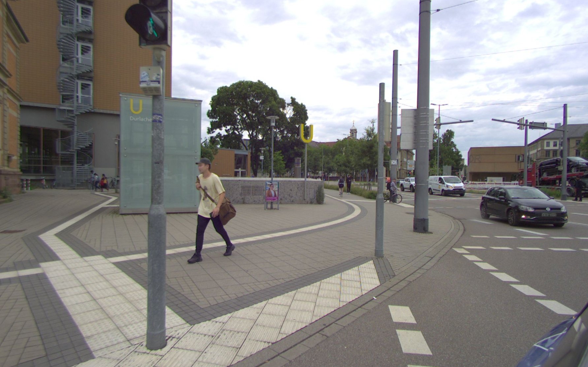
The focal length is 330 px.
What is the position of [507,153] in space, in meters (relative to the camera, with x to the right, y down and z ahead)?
(39.74, -5.38, 62.78)

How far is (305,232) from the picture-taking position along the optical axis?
29.2 ft

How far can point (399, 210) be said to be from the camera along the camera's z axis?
55.1 feet

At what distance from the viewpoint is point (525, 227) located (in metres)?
11.6

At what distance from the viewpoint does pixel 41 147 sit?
49142 millimetres

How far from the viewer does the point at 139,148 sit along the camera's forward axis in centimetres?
1158

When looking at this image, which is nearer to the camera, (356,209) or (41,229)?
(41,229)

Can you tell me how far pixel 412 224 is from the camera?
38.3ft

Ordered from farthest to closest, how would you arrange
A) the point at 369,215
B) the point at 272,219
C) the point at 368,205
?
the point at 368,205, the point at 369,215, the point at 272,219

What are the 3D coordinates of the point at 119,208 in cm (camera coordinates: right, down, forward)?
(-624, 87, 1144)

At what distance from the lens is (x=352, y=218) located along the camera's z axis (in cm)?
1258

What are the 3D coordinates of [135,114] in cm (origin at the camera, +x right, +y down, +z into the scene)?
(-568, -238, 1150)

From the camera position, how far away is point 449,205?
21375 millimetres

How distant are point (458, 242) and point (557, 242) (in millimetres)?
2495

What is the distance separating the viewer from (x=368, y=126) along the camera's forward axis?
110 feet

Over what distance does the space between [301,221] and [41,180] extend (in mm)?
28686

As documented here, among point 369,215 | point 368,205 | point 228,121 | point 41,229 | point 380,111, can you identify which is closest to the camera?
point 380,111

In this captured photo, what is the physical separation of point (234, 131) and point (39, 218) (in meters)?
63.1

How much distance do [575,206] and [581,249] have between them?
1639cm

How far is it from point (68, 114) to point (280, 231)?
104 feet

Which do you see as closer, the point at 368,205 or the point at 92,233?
the point at 92,233

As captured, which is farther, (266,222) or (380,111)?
(266,222)

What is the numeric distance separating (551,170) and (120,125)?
42140 mm
